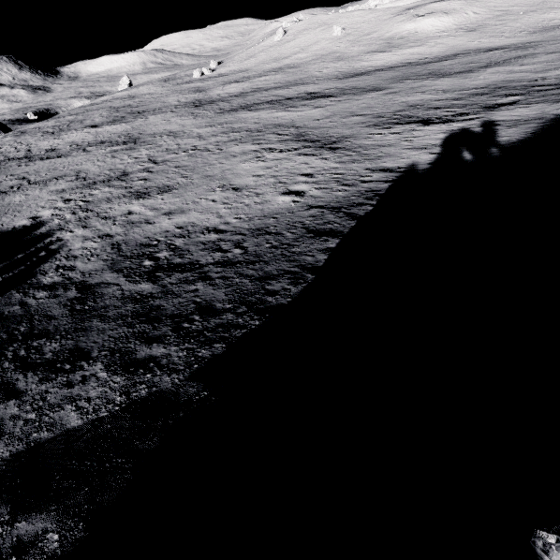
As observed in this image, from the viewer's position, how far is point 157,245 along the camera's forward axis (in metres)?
16.0

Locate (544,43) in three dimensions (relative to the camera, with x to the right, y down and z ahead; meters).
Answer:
(42.01, -37.51, 49.39)

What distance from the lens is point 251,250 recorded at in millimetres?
13621

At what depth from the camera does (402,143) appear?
22676mm

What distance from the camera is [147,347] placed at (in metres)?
9.04

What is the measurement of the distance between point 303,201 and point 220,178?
8.92 m

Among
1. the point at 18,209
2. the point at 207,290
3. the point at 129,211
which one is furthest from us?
the point at 18,209

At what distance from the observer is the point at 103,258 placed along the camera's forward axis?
1570 centimetres

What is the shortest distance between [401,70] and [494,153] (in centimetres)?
4329

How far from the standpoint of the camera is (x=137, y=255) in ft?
50.8

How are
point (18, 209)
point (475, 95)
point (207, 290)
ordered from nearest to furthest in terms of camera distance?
1. point (207, 290)
2. point (18, 209)
3. point (475, 95)

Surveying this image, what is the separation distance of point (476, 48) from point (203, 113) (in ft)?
169

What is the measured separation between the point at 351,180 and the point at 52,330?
55.8 ft

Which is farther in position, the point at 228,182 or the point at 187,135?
the point at 187,135

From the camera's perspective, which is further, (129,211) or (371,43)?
(371,43)

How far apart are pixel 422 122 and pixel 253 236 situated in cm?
2119

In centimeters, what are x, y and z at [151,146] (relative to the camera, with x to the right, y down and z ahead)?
(-1520, -1565, 3536)

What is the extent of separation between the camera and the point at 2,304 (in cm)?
1315

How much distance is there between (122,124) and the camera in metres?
52.7

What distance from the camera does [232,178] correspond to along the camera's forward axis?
2268cm

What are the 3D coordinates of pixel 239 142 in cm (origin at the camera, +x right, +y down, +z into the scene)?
(-415, -1380, 3052)

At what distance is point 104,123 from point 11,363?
62520 mm

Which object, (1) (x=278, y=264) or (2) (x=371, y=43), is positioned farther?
(2) (x=371, y=43)
